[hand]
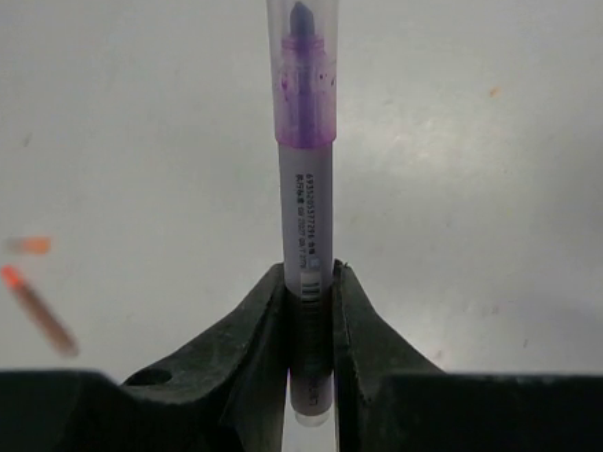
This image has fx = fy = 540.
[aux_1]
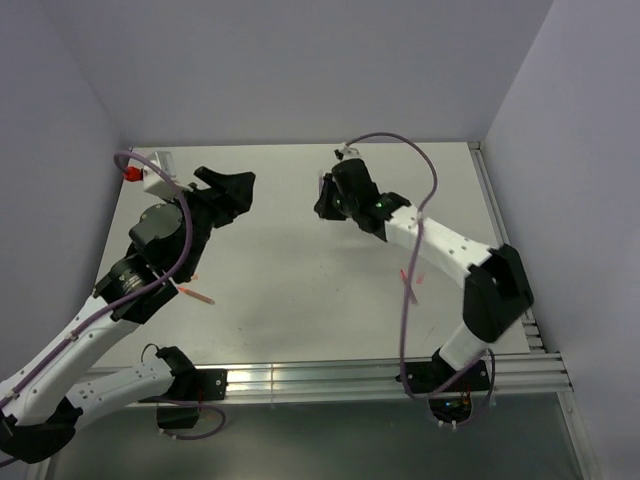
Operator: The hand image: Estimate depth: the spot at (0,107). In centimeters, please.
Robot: Approximately 48.1 cm
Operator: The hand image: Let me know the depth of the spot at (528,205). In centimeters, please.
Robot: Approximately 28.1 cm
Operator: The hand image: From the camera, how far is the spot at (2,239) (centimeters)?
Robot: Approximately 48.3 cm
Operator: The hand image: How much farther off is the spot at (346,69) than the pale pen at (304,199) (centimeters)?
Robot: Approximately 21.4 cm
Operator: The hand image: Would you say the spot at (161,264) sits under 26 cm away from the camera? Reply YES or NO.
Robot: NO
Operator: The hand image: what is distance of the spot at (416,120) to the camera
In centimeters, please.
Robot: Approximately 30.9 cm
